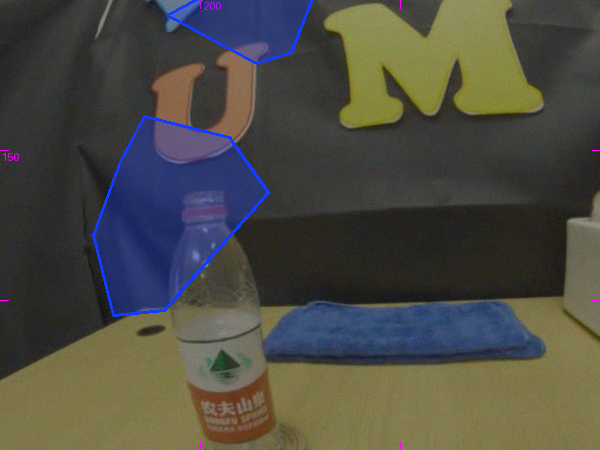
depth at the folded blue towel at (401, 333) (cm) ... 46
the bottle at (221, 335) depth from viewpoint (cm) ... 23
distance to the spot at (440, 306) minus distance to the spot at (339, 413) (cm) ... 24
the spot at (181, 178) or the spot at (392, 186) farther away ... spot at (181, 178)
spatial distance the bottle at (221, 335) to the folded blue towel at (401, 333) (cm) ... 30
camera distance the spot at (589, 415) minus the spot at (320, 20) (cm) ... -50
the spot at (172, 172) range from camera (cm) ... 86
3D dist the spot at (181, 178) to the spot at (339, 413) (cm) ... 70
